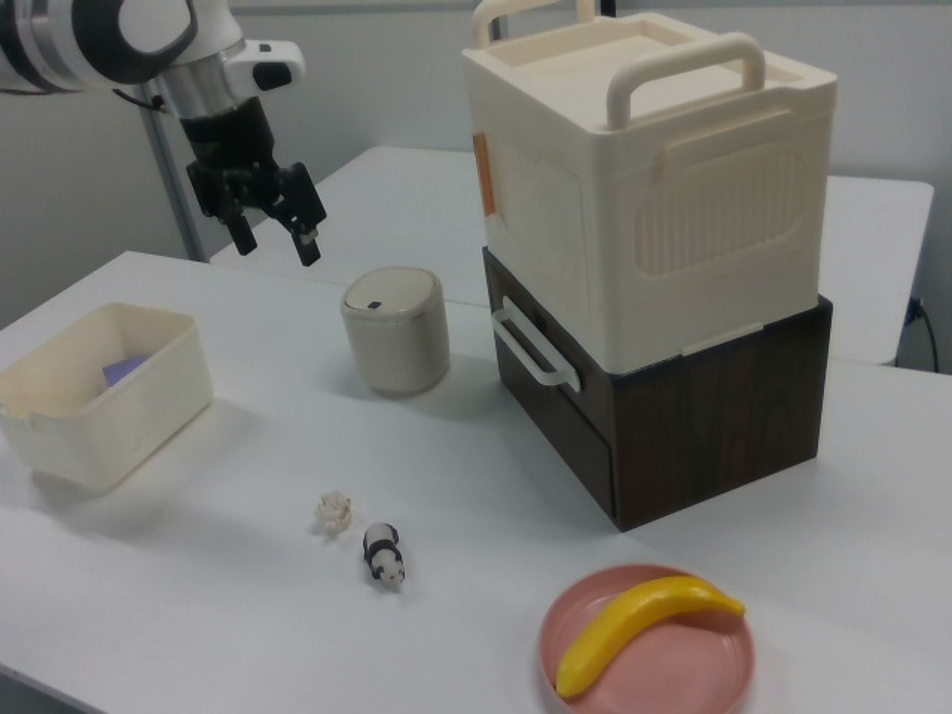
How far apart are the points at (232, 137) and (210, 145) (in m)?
0.02
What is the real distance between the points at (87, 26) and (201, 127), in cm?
15.7
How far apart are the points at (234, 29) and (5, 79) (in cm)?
19.0
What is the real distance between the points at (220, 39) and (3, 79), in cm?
17.6
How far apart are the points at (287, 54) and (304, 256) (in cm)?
19.2
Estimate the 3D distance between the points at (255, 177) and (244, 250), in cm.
11.5
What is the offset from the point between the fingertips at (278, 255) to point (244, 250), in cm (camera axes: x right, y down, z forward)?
-4.0, -0.7, 1.7
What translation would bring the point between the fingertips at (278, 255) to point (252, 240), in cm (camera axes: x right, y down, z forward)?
-3.3, -1.8, 2.3
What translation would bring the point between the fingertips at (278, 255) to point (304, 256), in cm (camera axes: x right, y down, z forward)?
3.4, 0.6, -3.9
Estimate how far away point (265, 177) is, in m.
0.85
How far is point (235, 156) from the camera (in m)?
0.83
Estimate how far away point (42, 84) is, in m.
0.73
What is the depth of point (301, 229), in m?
0.87
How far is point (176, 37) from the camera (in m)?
0.72
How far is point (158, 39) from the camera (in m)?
0.70
